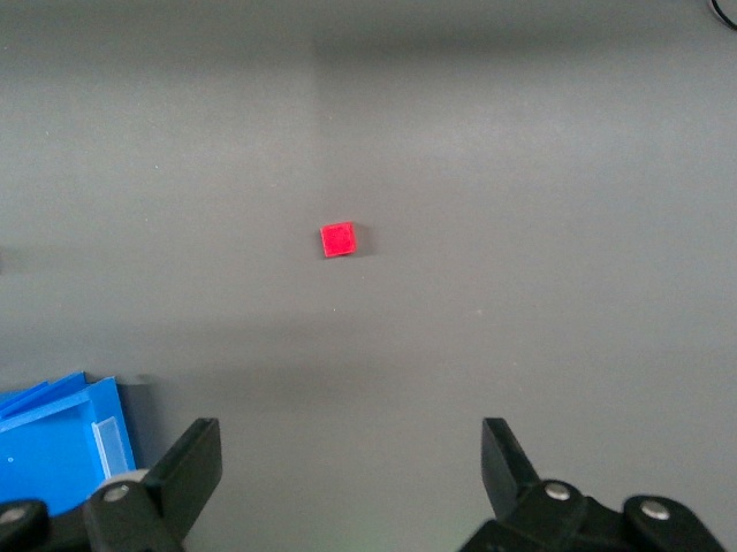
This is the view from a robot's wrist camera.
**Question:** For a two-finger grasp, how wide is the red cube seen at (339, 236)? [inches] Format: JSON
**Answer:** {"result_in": 1.6}

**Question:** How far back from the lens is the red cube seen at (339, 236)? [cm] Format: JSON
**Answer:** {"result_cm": 56.2}

